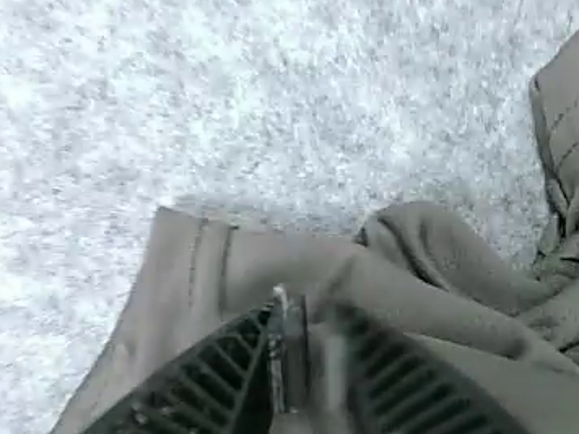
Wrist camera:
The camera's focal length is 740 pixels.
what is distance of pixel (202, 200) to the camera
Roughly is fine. 184 mm.
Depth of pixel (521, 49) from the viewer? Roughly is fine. 173 mm.
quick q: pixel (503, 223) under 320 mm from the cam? Yes.
